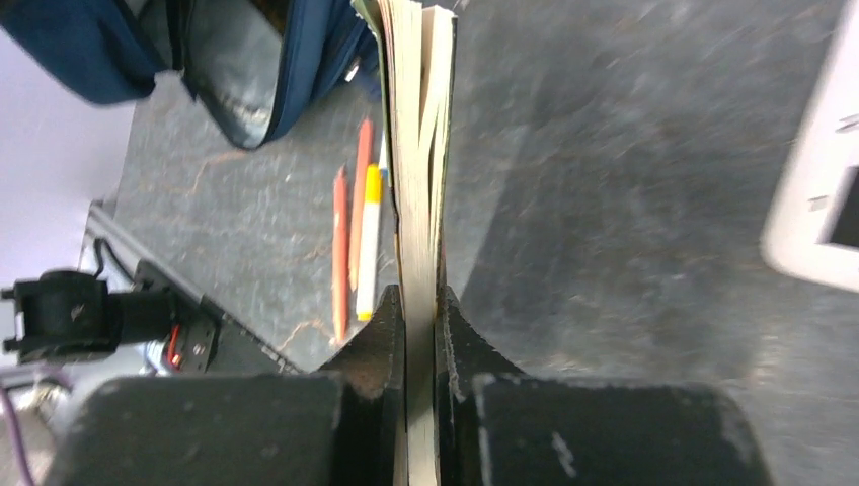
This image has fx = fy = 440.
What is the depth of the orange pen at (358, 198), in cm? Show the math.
Actual size ≈ 13.8 cm
Opposite edges: (350, 286), (367, 118)
Size in the image = √((367 − 350)² + (286 − 118)²) = 169 px
Depth = focal length × actual size ÷ size in the image = 440 × 13.8 ÷ 169 = 35.9 cm
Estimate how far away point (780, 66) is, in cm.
21.2
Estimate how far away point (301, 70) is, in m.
0.30
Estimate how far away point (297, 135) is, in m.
0.41
